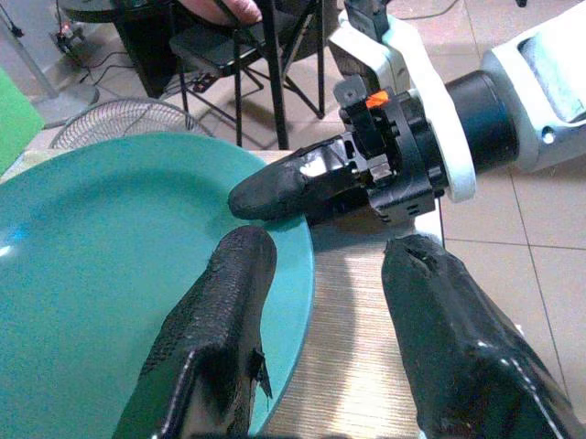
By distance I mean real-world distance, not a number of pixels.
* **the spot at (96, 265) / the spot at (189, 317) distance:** 17 cm
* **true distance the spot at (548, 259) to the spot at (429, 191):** 96 cm
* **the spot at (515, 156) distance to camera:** 16 cm
